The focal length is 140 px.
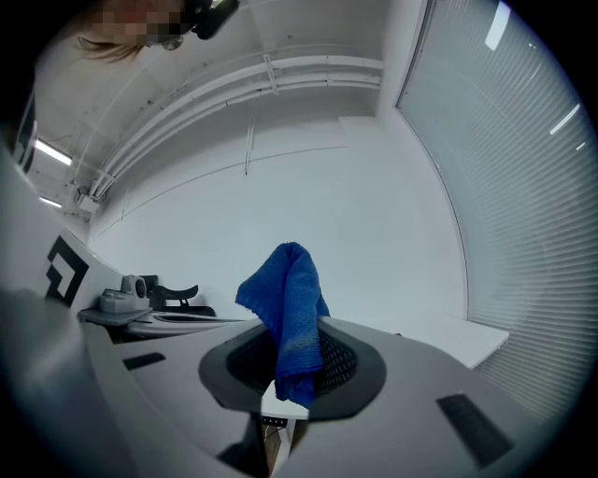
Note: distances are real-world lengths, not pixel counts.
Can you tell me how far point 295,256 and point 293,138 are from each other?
1352mm

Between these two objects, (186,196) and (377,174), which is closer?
(377,174)

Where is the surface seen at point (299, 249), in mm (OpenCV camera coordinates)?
(2, 7, 105)

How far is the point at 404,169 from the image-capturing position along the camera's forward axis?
93.5 centimetres

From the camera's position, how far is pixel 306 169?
1021 millimetres

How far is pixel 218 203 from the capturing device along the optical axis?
1.052 meters

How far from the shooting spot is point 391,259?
2.787 feet

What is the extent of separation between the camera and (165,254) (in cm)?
103.9

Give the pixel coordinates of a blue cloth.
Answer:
(289,313)

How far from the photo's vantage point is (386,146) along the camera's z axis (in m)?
0.988

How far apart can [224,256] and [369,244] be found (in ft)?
3.364

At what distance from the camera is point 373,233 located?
89.0 centimetres

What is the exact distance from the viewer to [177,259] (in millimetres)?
1017

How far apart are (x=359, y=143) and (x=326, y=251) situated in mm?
985

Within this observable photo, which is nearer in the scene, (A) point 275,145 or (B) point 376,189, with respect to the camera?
(B) point 376,189

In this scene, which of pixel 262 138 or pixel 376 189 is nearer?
pixel 376 189

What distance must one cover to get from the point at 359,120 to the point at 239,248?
1.605 m

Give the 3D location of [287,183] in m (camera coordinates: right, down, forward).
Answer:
(-0.070, -0.434, 1.016)
